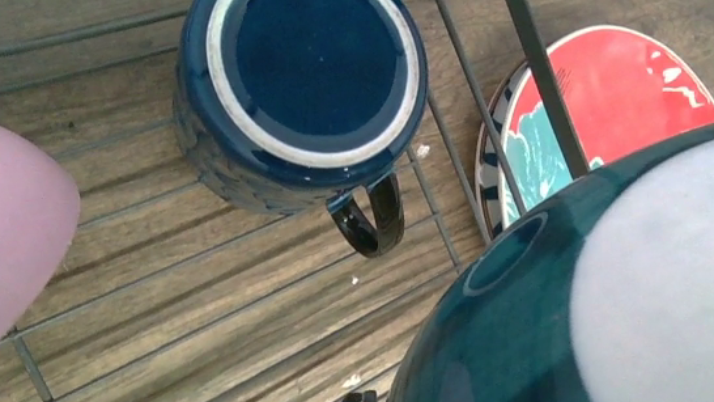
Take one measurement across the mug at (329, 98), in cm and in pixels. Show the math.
Real size ≈ 7.9 cm
Opposite edges: (177, 72), (421, 114)
Apparent size = √((421 − 177)² + (114 − 72)²) = 248 px
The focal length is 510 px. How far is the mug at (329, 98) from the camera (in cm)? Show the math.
Distance from the camera = focal length × real size ÷ apparent size = 510 × 7.9 ÷ 248 = 16.2 cm
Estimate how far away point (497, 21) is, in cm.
33.3
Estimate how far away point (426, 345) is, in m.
0.076
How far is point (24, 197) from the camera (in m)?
0.121
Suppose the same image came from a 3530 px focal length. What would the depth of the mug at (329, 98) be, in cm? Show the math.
Distance from the camera = focal length × real size ÷ apparent size = 3530 × 7.9 ÷ 248 = 112.4 cm
